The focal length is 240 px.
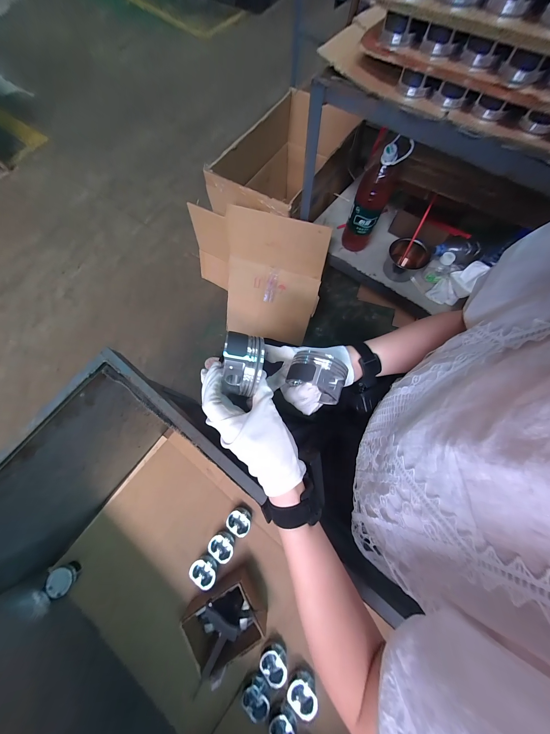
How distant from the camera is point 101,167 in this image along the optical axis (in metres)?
1.489

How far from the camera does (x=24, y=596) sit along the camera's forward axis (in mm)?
670

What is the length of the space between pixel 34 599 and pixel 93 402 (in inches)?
27.29

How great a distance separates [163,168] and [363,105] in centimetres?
158.5

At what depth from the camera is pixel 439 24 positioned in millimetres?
397

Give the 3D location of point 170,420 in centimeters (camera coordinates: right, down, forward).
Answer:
(-19.4, 10.0, 44.0)

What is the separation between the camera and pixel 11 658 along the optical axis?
57.6 cm

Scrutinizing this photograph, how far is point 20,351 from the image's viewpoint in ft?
3.889

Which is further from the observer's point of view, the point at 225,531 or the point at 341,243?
the point at 341,243

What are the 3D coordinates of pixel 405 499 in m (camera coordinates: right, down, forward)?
(0.128, 0.130, 0.233)

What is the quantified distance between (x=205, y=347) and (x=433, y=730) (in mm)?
1194

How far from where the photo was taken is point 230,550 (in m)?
0.762

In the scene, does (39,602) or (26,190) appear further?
(26,190)

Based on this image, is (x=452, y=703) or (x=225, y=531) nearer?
(x=452, y=703)

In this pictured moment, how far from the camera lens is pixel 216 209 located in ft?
3.144

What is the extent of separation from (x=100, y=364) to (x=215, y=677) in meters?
0.842

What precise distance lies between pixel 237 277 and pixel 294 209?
1.153ft

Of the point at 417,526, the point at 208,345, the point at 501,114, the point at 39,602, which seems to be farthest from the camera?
the point at 208,345

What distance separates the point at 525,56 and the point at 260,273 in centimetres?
79.1

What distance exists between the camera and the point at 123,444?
2.344 feet

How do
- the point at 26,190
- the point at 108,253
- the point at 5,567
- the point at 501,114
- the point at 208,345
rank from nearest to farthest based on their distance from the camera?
the point at 501,114, the point at 5,567, the point at 208,345, the point at 108,253, the point at 26,190

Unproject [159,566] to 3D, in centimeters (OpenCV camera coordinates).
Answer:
(-38.0, 65.4, 77.8)

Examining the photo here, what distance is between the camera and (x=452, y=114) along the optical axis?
0.463 meters
